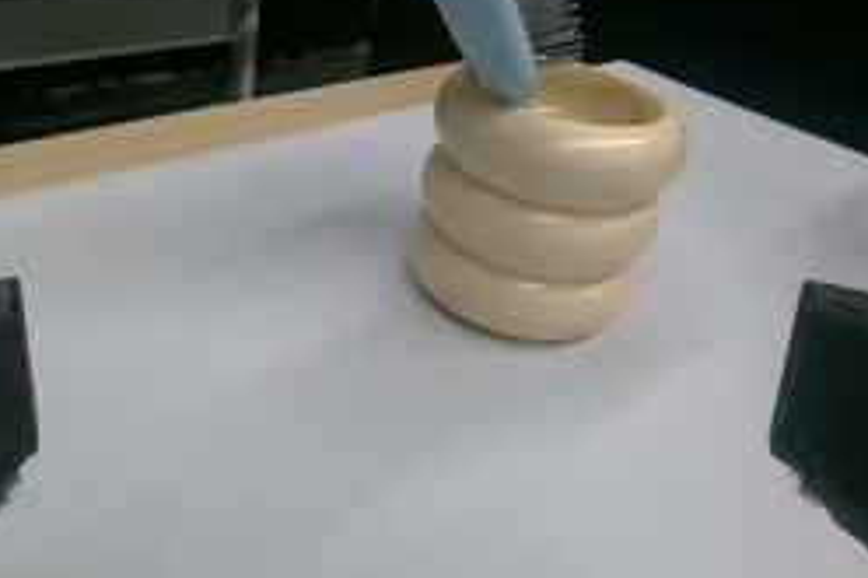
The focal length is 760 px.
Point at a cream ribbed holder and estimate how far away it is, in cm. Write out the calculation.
Position in the image: (551, 173)
Opposite edges: (426, 180), (657, 219)
Apparent size = sqrt((657 - 426)**2 + (219 - 180)**2) = 234 px
Physical size ~ 9.5 cm
Distance = focal length * physical size / apparent size = 760 * 9.5 / 234 = 30.9 cm
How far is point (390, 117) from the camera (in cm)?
52.1
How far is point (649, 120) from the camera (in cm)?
31.6
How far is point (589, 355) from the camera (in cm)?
32.7
